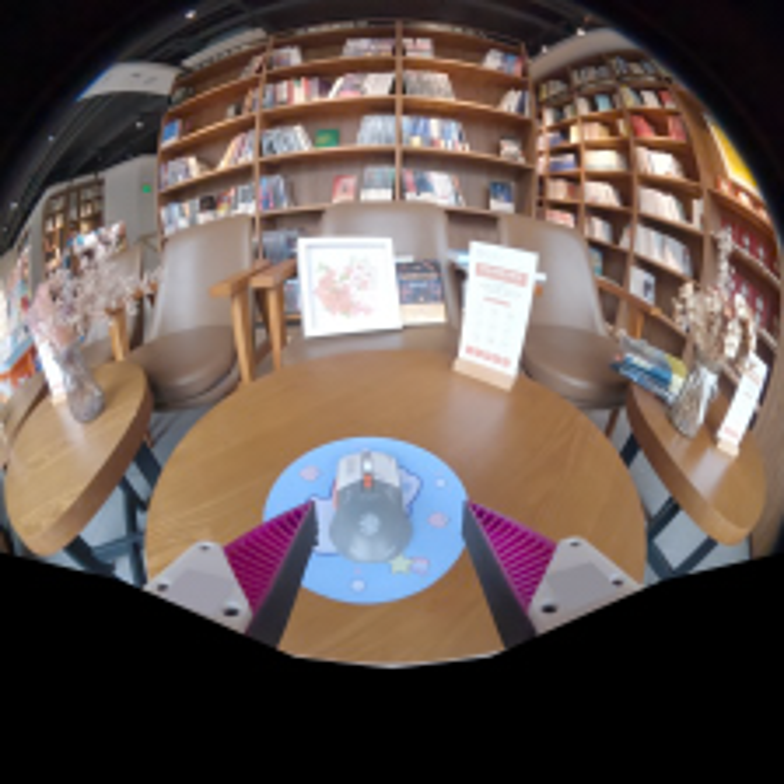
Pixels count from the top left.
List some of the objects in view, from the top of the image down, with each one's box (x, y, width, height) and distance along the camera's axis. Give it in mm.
book: [312, 130, 28, 17], 1441 mm
book: [332, 175, 25, 28], 1689 mm
book: [490, 182, 24, 32], 1605 mm
brown leather chair: [284, 203, 174, 161], 944 mm
brown leather chair: [497, 214, 157, 199], 848 mm
brown leather chair: [126, 214, 130, 196], 825 mm
white picture frame: [298, 238, 104, 102], 847 mm
white sign with stand: [455, 242, 84, 146], 417 mm
book: [396, 259, 52, 67], 922 mm
wooden side table: [147, 350, 497, 312], 350 mm

